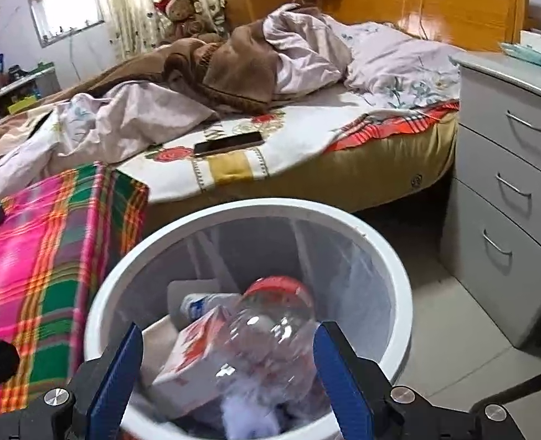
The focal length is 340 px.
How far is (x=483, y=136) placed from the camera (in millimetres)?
617

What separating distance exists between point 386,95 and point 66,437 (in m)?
0.934

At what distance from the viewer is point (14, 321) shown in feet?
0.792

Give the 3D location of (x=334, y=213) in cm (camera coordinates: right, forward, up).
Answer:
(5.6, 29.7, 0.6)

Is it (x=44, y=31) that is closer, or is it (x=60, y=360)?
(x=60, y=360)

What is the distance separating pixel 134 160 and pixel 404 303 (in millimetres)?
719

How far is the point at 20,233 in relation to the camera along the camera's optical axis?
0.371 meters

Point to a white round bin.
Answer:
[390,280]

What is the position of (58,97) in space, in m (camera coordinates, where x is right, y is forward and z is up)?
(-1.032, 1.399, 0.641)

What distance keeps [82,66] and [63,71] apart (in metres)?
0.158

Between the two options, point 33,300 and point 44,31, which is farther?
point 44,31

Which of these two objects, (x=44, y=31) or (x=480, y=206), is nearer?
(x=480, y=206)

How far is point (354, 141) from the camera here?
0.705m

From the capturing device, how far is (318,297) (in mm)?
339

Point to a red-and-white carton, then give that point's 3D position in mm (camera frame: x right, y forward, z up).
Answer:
[190,356], at (-54, 221, -95)

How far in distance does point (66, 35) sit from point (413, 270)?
9.211ft

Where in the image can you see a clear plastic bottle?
(271, 336)

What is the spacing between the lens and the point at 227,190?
0.659 m

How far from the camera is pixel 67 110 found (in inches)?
28.71

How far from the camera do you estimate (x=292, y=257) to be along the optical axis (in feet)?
1.118
